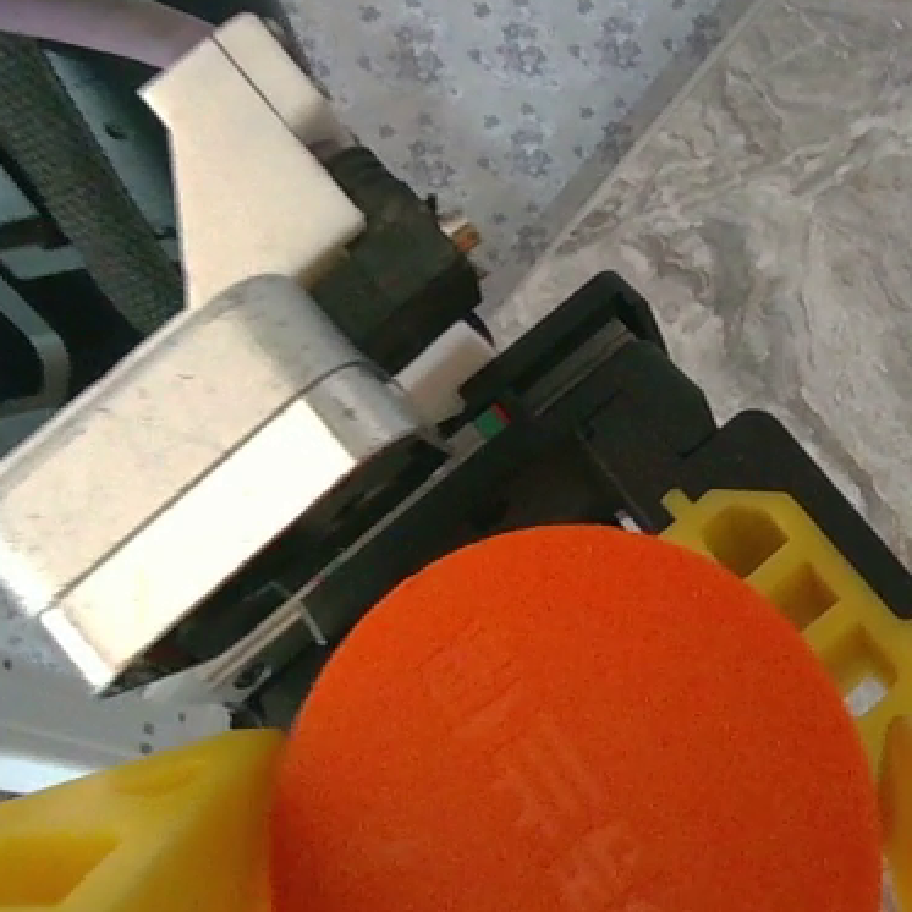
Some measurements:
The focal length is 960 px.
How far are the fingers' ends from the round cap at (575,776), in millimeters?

Something like 18 mm.

